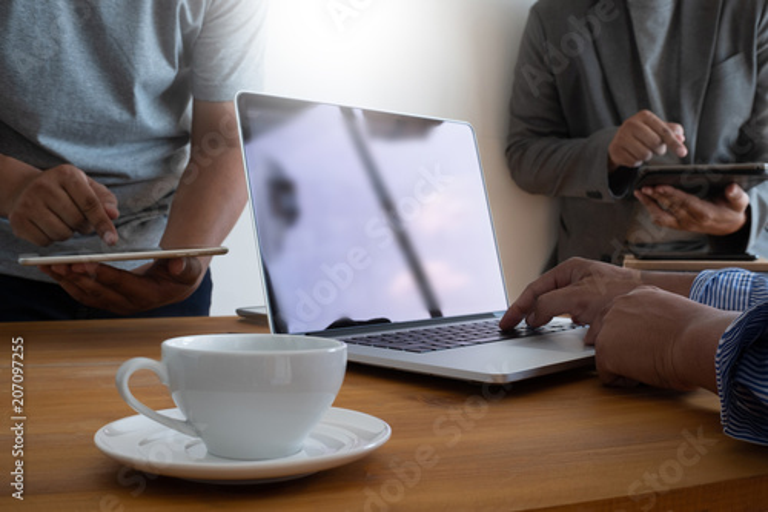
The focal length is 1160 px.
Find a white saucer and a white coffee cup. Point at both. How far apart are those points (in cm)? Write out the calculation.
White saucer: pixel (205, 466), depth ≈ 64.9 cm
White coffee cup: pixel (244, 389), depth ≈ 66.7 cm
Difference in the image plane ≈ 4.6 cm
Depth difference = 66.7 - 64.9 = 1.8 cm
Straight-line distance = √(difference in the image plane² + depth difference²) = √(4.6² + 1.8²) = 4.9 cm
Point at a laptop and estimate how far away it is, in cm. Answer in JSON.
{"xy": [387, 240], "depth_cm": 113.4}
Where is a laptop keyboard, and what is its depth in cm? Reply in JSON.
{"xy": [450, 337], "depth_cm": 104.4}
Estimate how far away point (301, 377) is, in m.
0.68
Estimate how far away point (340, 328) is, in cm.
106.7
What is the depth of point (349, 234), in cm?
109.3
